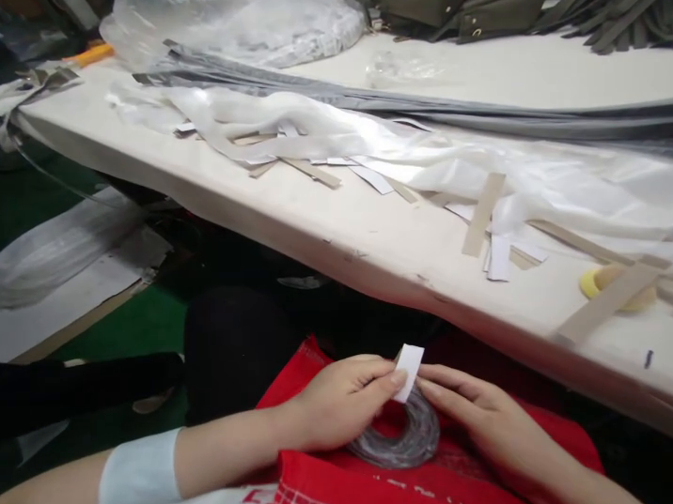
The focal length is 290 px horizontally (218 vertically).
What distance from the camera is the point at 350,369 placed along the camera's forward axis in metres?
0.267

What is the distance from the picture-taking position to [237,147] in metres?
0.455

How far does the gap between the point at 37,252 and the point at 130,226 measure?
33.8 cm

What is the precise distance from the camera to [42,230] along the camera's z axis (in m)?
1.089

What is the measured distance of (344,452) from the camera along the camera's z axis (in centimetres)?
25.5

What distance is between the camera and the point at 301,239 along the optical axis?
0.416 metres

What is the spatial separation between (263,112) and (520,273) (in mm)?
475

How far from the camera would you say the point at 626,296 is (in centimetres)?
30.7

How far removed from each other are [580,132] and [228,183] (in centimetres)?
53.5

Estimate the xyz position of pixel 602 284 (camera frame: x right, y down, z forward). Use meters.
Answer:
(0.272, 0.044, 0.317)

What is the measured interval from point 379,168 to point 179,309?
100.6cm

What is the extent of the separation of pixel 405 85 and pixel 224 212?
466 mm

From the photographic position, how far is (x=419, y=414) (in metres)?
0.266

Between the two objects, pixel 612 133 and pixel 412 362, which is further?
pixel 612 133

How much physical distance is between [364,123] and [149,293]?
43.98 inches

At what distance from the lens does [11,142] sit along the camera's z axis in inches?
25.82

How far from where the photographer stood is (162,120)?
0.539 meters

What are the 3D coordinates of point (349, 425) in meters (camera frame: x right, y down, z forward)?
(0.009, 0.177, 0.229)

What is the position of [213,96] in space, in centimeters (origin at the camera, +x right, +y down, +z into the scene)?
(-22.3, -37.4, 51.6)
